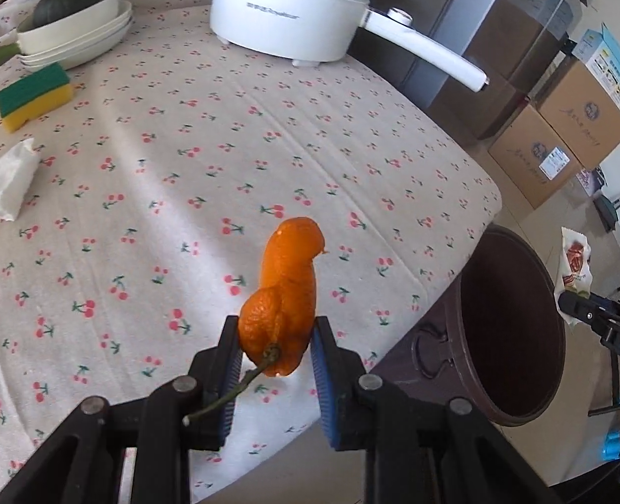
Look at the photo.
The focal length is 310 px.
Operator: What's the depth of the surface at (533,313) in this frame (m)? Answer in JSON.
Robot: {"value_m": 0.379}
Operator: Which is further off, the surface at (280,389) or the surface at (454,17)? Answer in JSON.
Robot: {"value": "surface at (454,17)"}
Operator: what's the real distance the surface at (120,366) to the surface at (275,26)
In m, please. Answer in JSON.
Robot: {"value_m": 0.379}
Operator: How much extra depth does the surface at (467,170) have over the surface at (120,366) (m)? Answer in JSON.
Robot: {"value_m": 0.200}
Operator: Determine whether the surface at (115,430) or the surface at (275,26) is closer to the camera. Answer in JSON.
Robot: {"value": "surface at (115,430)"}
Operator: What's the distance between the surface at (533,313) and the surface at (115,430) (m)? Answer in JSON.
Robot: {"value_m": 0.519}
